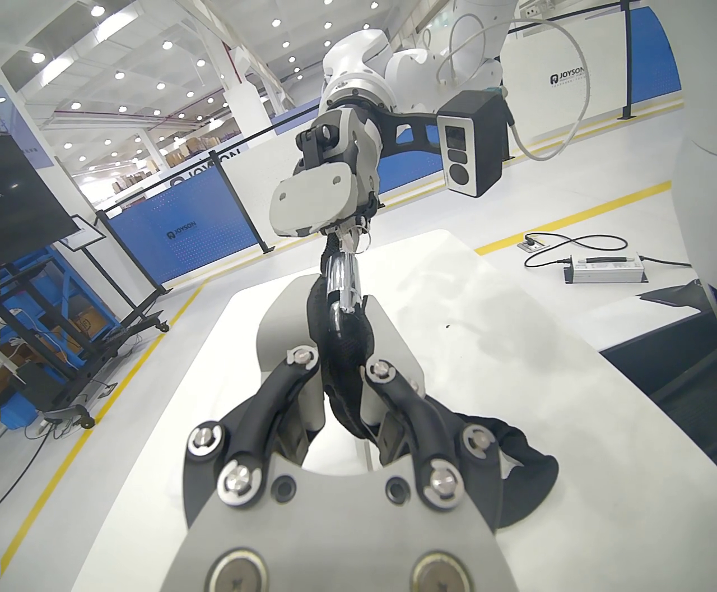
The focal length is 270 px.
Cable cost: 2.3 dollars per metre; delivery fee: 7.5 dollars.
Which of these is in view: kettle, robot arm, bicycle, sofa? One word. None
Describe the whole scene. A grey gripper with black linkages holds a dark item with a shiny metal part over a white table, facing another robot arm. Behind them is a large bright hall with blue and white barrier panels and yellow floor lines. A black screen on a wheeled stand is at the left.
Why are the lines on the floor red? They aren't red; they're yellow.
Does the point at (544,347) or the point at (56,190) sit farther from the camera? point at (56,190)
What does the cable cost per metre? The cable costs 2.3 dollars per metre.
Could you check which is nearer to the camera, the point at (299,241) or the chrome cylinder at (342,277)? chrome cylinder at (342,277)
